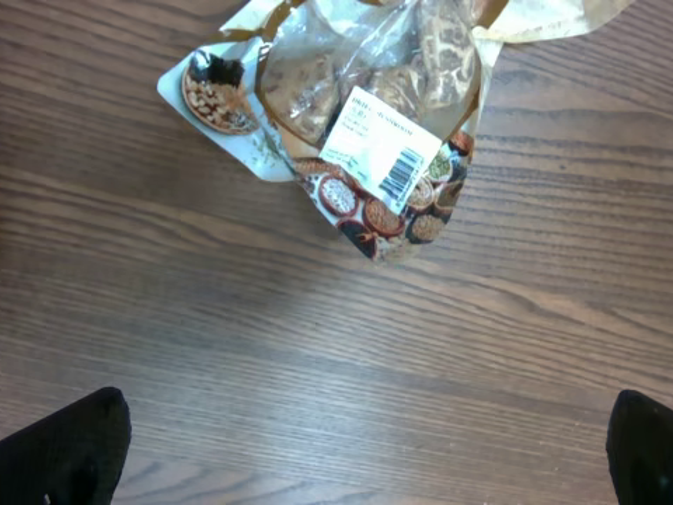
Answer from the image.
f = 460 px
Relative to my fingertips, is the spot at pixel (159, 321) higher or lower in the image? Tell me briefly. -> In the image, the spot at pixel (159, 321) appears higher than the fingertips.
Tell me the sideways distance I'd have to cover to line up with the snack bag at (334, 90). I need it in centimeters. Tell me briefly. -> Roughly 1.2 cm to the left for the snack bag.
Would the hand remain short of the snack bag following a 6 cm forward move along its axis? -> yes
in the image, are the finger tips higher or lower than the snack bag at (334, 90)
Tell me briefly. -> In the image, the finger tips appear lower than the snack bag at (334, 90).
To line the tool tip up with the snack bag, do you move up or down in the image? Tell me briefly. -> Looks like up.
